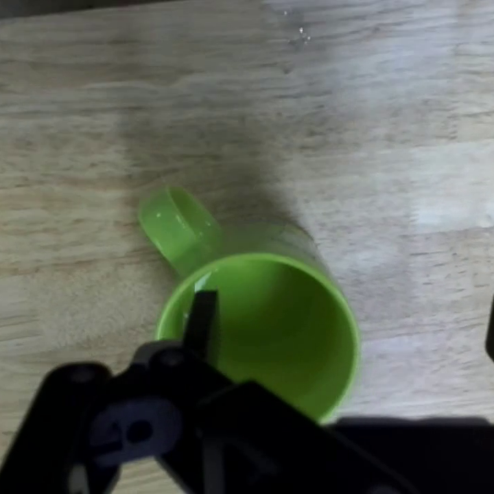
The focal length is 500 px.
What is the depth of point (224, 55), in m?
0.269
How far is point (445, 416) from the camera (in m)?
0.323
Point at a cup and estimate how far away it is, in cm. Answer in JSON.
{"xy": [289, 344], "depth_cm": 27.9}
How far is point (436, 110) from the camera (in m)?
0.277
